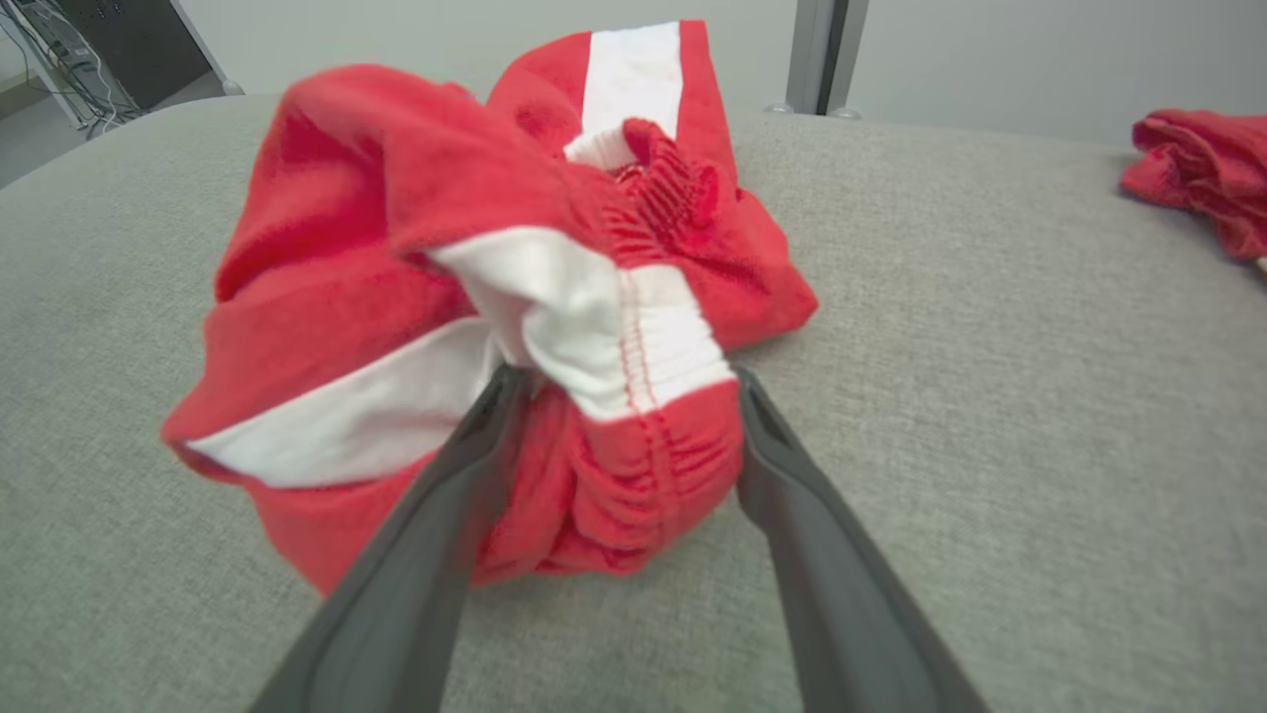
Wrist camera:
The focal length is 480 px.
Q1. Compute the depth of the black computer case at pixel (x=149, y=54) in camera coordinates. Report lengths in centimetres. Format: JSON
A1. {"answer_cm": 149.5}

